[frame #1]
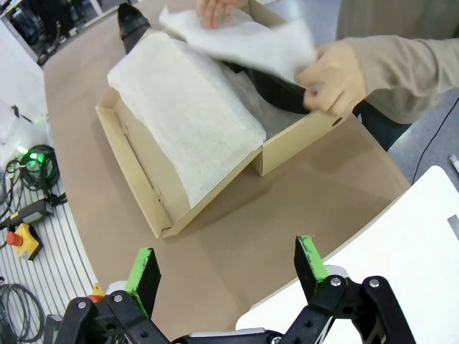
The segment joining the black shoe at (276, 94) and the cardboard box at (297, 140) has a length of 10.6cm.
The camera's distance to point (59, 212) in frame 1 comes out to 62.2cm.
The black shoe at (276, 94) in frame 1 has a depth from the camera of 45.7cm.
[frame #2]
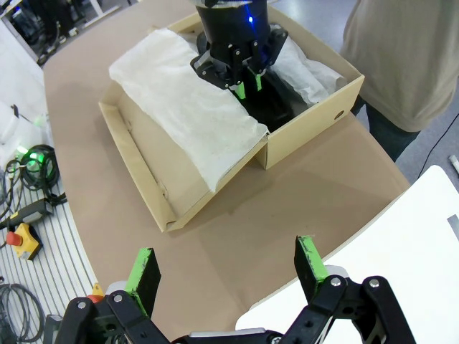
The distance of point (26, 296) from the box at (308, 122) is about 85.4cm.
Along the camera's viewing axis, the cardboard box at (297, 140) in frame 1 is 41.0cm out.
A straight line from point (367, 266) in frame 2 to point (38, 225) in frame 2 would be 80.8cm long.
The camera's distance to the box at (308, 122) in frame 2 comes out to 38.0cm.
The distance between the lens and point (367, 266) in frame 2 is 25.4cm.
